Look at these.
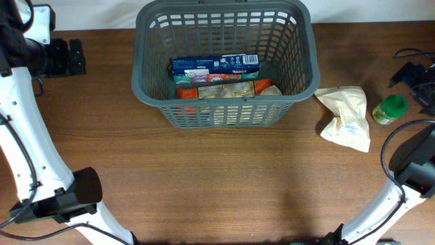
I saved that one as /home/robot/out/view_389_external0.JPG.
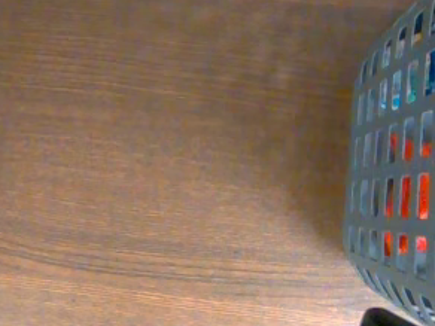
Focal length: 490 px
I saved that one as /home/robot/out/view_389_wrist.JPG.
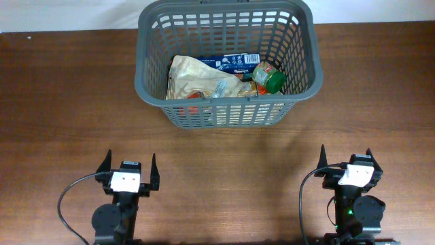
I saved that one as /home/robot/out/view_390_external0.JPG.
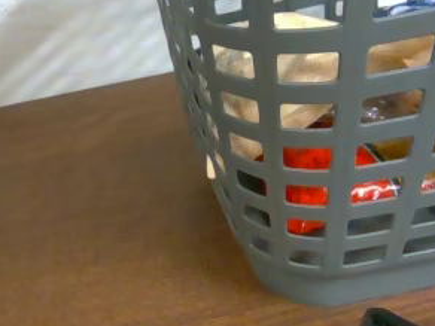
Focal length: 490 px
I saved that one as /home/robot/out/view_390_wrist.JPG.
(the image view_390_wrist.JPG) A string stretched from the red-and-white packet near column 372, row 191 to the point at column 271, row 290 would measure 10.1 cm.
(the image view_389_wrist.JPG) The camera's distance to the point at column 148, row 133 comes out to 44.4 cm.
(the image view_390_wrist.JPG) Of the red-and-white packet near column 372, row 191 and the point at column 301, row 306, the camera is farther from the point at column 301, row 306.
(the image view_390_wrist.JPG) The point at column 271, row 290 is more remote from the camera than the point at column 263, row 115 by 9.7 cm.
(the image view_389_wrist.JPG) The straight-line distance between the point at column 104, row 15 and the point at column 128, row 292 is 25.9 cm.
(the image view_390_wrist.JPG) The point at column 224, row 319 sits 30.4 cm from the camera.
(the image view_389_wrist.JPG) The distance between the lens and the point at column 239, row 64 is 46.1 cm.
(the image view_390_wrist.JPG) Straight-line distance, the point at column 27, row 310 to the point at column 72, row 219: 9.6 cm.
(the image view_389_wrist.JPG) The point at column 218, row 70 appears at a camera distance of 45.8 cm.
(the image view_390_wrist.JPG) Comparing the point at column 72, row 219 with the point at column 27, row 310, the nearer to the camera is the point at column 27, row 310.
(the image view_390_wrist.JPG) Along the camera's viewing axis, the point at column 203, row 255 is 35.1 cm out.
